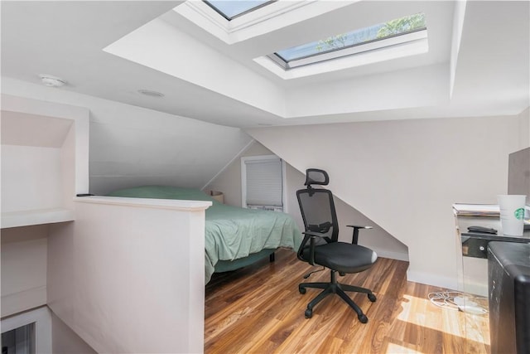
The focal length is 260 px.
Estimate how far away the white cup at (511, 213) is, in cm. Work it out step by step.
Opposite edges: (511, 194), (511, 236)
Real span ≈ 20.3 cm
Apparent span = 236 − 194 = 42 px
Depth = focal length × real span ÷ apparent span = 260 × 20.3 ÷ 42 = 125.7 cm
